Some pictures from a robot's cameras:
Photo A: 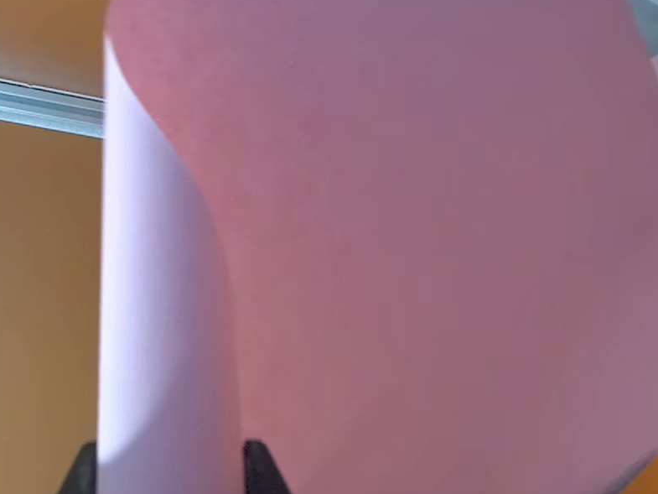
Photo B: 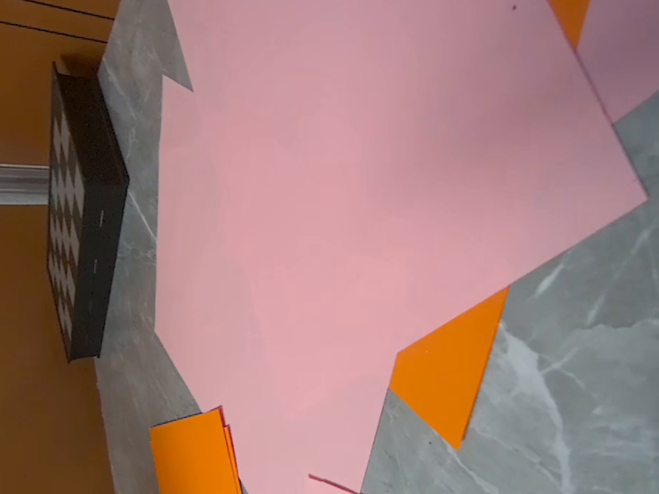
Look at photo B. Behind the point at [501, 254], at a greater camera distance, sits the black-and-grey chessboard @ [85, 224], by 37 cm.
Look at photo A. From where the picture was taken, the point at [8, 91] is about 65 cm away.
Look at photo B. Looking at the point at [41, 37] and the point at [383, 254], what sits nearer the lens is the point at [383, 254].
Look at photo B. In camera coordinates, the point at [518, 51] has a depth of 15 cm.
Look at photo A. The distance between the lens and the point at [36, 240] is 70 cm.
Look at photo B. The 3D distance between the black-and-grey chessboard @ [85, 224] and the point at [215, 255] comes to 24 cm.
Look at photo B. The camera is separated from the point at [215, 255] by 34 cm.
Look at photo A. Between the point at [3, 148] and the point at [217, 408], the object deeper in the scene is the point at [3, 148].
